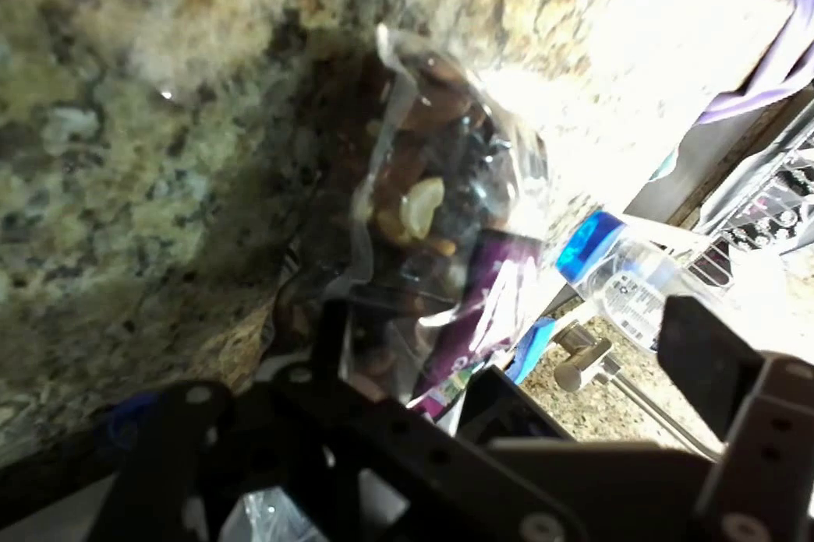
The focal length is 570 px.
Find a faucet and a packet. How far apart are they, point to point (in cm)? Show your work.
Faucet: at (582, 358), depth: about 90.5 cm
Packet: at (437, 208), depth: about 15.3 cm
Difference in the image plane: about 32.1 cm
Depth difference = 90.5 - 15.3 = 75.2 cm
Distance = sqrt(difference in the image plane^2 + depth difference^2) = sqrt(32.1^2 + 75.2^2) = 81.8 cm
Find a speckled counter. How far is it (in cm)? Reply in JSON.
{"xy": [56, 177], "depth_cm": 12.3}
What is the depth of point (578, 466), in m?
0.09
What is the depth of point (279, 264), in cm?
20.9
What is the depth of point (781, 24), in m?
0.48
